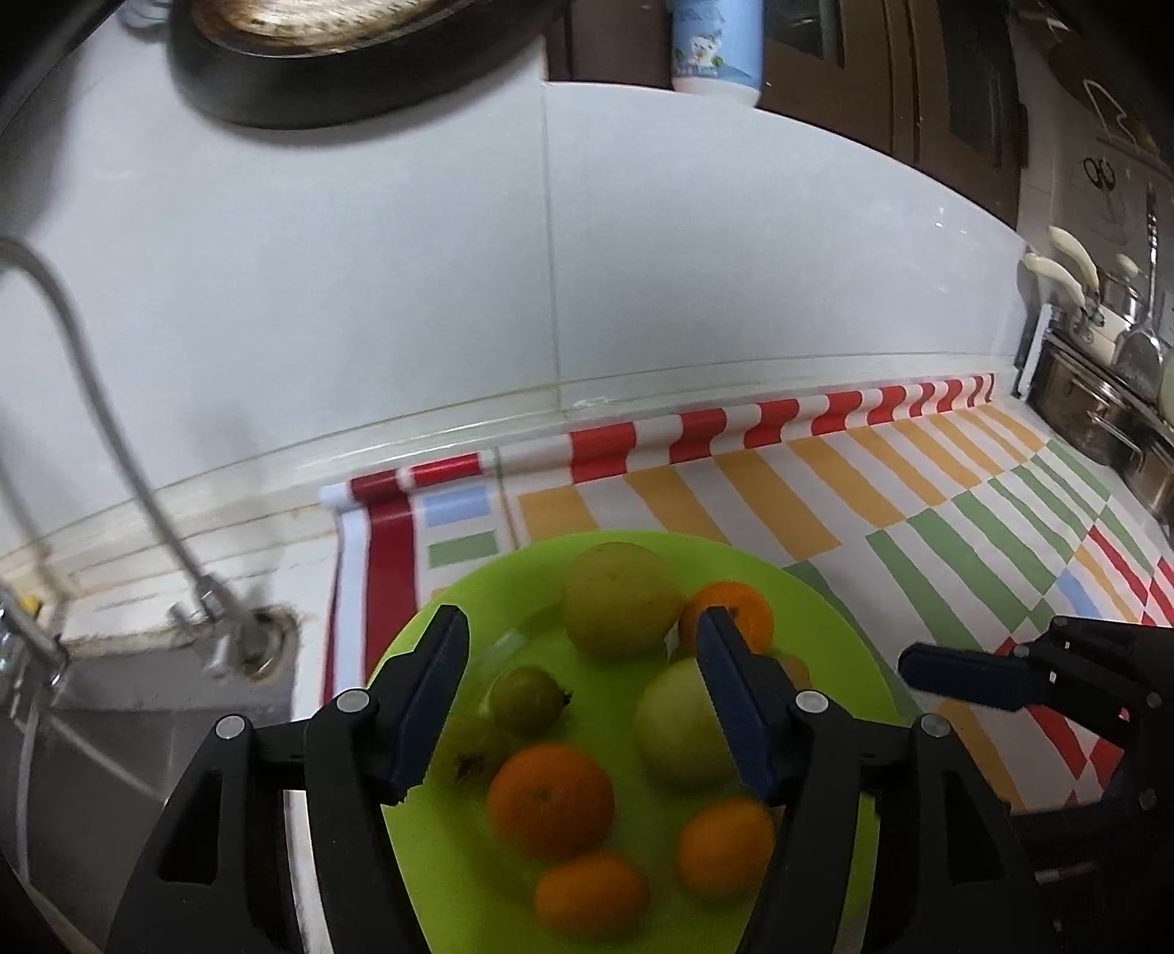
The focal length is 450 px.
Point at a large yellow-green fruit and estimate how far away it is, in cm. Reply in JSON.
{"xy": [621, 599], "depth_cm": 17.5}
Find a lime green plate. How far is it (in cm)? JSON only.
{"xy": [817, 638], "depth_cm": 17.9}
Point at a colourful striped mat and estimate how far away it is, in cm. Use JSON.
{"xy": [916, 514], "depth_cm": 26.3}
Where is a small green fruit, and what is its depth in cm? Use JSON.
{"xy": [525, 700], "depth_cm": 15.6}
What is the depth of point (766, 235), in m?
0.247
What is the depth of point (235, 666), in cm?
17.2
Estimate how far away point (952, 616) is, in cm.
19.3
